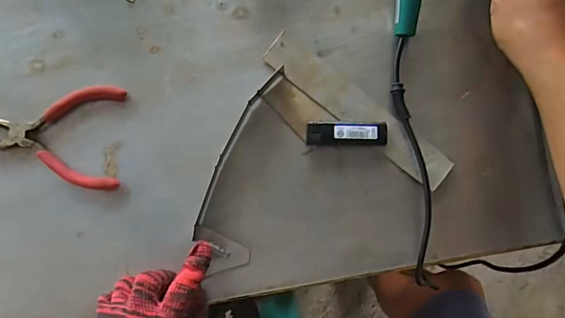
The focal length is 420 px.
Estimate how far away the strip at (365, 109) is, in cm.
41.8
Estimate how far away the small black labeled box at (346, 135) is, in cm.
41.3
